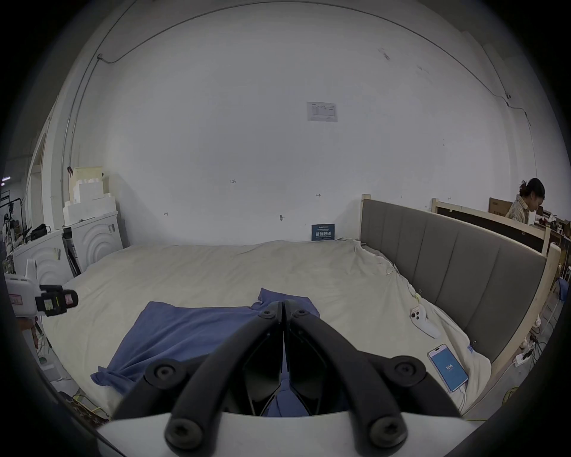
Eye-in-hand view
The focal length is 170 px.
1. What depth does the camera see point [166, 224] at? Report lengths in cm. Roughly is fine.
Somewhere near 122 centimeters.
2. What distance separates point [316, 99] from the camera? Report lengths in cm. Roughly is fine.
Its depth is about 100 centimeters.
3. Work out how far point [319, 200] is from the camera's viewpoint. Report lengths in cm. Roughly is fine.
It's roughly 119 centimeters from the lens.
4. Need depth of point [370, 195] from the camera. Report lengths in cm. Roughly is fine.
About 110 centimeters from the camera.
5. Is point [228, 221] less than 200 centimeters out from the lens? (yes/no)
yes
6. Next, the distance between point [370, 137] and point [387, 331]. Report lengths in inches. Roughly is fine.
Somewhere around 50 inches.
